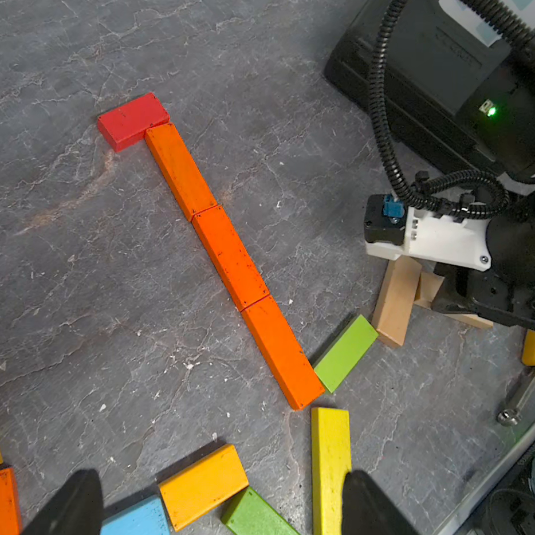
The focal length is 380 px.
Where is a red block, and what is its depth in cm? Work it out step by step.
Position in the image: (124, 124)
Edges: (104, 136), (162, 106)
Size in the image = sqrt((162 - 104)^2 + (136 - 106)^2) = 65 px
Actual size: about 6.3 cm
Depth = focal length * actual size / size in the image = 380 * 6.3 / 65 = 36.8 cm
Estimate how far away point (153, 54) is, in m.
0.40
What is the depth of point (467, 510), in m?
0.34
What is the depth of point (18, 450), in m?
0.26
